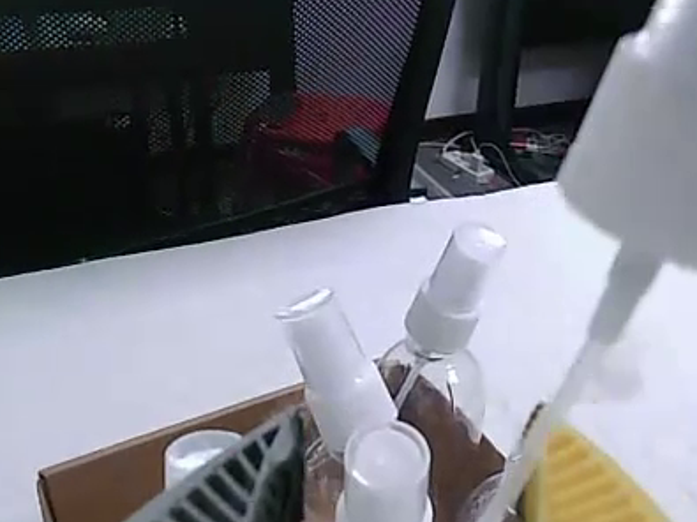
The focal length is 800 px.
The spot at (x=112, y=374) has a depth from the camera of 17.9 inches.
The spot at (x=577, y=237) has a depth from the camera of 24.1 inches.
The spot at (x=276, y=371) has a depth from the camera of 18.4 inches.
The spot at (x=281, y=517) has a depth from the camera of 4.3 inches.
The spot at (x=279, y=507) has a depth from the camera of 4.3 inches.
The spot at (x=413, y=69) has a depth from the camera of 31.6 inches.
